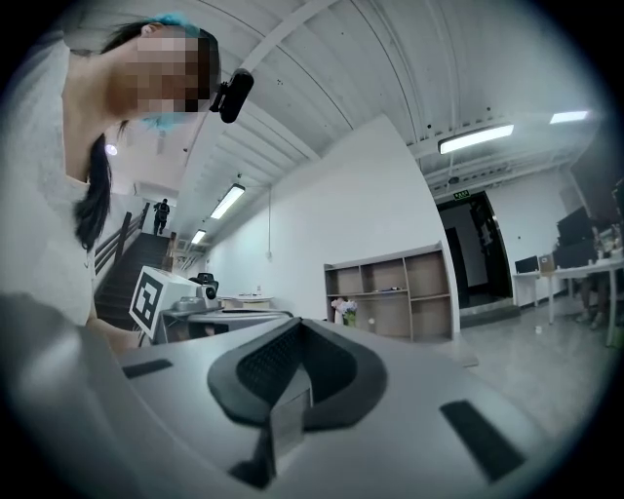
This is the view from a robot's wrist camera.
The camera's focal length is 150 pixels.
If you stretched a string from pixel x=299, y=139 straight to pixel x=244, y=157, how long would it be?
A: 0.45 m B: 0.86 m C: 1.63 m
B
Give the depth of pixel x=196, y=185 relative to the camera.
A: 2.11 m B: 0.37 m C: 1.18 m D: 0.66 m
A
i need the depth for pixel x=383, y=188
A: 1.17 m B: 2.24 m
A
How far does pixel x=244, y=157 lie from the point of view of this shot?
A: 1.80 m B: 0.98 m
A
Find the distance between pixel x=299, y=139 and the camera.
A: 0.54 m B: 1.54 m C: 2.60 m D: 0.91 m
B
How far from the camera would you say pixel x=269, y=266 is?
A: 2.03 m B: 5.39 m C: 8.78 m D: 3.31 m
A
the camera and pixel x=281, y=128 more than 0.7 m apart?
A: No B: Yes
B
